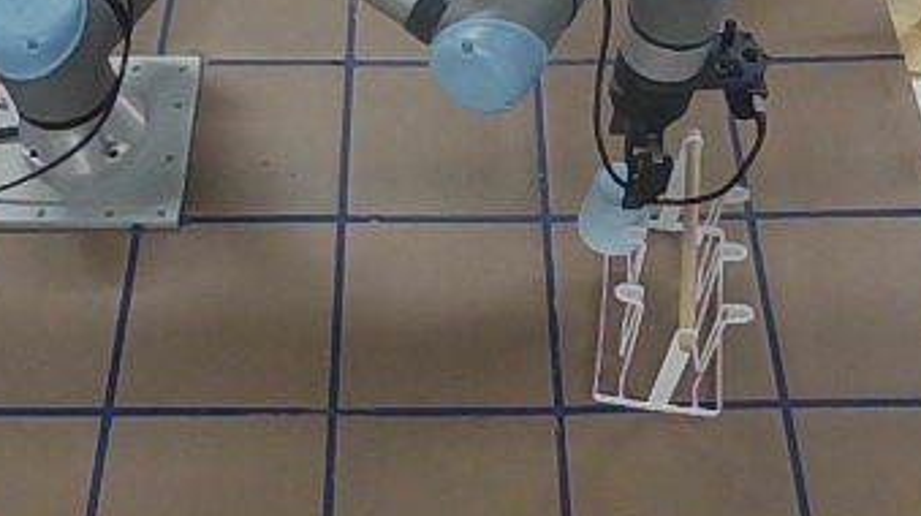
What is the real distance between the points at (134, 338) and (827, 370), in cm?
75.5
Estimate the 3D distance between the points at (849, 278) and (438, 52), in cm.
64.8
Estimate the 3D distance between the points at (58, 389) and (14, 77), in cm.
33.3
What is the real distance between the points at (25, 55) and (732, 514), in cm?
85.2
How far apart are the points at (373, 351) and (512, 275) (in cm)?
18.2
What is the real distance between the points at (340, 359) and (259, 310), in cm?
11.1
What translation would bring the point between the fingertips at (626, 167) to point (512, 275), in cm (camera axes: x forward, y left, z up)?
13.6, 10.5, -11.0
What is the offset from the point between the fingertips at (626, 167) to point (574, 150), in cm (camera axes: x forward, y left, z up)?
21.9, 2.2, 4.2
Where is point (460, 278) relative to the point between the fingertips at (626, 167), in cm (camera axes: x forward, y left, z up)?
13.4, 16.4, -11.3
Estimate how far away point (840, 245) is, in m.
1.15
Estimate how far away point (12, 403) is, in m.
1.06
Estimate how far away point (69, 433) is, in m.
1.05
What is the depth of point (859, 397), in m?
1.06
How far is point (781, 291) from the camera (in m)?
1.13
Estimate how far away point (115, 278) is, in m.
1.14
